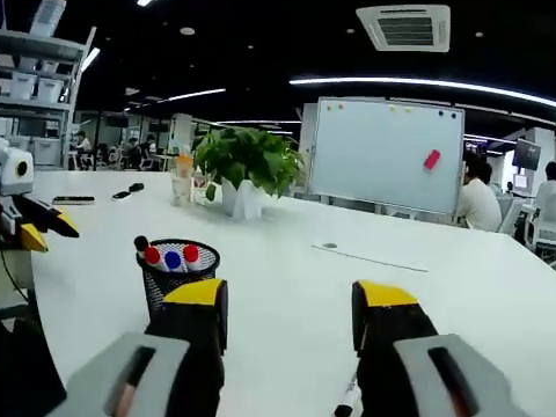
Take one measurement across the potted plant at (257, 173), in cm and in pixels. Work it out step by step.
True size ≈ 32.3 cm
Endpoints: (203, 173), (300, 173)
Apparent size = 300 − 203 = 97 px
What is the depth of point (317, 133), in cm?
149.4
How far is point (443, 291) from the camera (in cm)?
34.2
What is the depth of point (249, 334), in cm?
24.0
